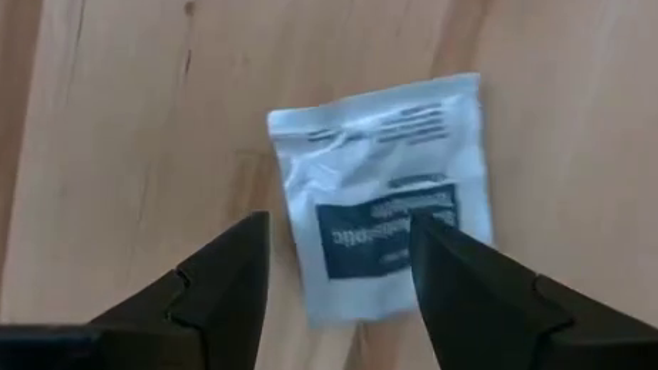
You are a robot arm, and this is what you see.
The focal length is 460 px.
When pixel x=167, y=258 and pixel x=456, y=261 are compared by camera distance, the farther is pixel x=167, y=258.
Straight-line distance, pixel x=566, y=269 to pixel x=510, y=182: 33 mm.
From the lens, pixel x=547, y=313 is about 65 mm away.
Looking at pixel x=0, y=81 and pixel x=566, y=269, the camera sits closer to pixel x=0, y=81.
